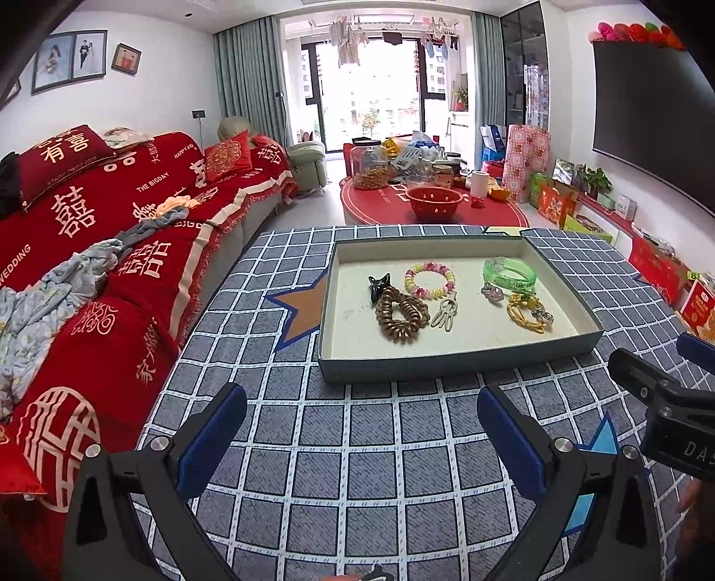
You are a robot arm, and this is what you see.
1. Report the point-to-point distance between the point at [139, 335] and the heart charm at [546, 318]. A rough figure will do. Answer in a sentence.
It's about 886mm.
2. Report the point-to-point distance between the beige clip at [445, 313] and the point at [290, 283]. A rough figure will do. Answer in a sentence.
It's about 202mm.
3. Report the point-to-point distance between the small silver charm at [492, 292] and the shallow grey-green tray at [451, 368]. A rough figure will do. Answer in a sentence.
It's about 130mm.
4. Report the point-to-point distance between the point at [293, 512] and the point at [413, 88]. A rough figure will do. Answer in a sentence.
It's about 4971mm.
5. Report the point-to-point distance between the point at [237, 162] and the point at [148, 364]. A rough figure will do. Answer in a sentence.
It's about 1676mm.
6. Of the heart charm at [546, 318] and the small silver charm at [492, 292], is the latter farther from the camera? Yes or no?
Yes.
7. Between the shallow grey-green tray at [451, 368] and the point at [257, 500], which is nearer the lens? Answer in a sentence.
Pretty sure it's the point at [257, 500].
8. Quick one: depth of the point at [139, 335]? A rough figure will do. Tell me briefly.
Close to 581mm.
